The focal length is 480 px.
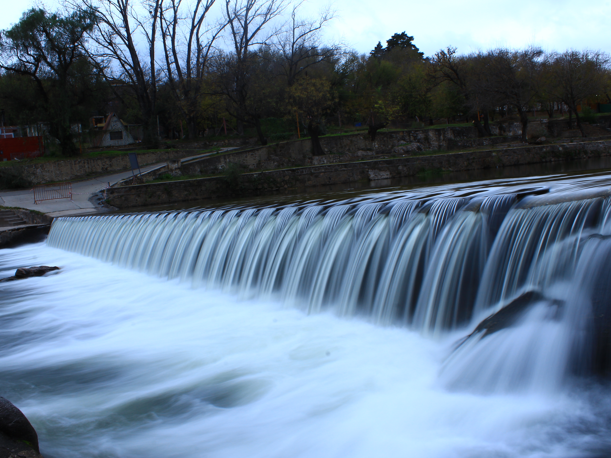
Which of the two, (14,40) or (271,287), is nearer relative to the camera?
(271,287)

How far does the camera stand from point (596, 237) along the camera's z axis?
450 cm

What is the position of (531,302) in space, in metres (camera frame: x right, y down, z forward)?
(2.11, 0.69, 4.55)

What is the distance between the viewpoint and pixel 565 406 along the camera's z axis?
3.67m

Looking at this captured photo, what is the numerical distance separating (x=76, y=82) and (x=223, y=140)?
15.2 m

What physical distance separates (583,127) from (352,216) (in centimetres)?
3842

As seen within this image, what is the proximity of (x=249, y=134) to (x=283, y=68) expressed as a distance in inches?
513

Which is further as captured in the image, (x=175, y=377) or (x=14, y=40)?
(x=14, y=40)

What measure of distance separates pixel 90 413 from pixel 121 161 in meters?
32.6

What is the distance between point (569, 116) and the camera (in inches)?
1621

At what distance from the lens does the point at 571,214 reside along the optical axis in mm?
4982

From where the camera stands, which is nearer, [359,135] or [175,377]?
[175,377]

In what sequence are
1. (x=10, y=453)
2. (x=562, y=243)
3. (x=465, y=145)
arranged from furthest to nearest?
(x=465, y=145) → (x=562, y=243) → (x=10, y=453)

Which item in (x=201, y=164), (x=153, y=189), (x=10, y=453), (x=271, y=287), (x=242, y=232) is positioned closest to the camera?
(x=10, y=453)

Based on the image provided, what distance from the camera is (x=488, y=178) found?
44.6 feet

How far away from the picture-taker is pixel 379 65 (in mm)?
56686

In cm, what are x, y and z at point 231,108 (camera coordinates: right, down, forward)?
(-568, -929, 3685)

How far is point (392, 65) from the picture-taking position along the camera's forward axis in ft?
191

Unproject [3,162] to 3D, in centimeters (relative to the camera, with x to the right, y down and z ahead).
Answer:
(-2052, -456, 3225)

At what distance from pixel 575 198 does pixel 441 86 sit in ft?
140

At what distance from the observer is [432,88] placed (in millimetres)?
44500

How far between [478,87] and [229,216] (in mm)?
28699

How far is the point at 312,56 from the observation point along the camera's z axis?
1370 inches
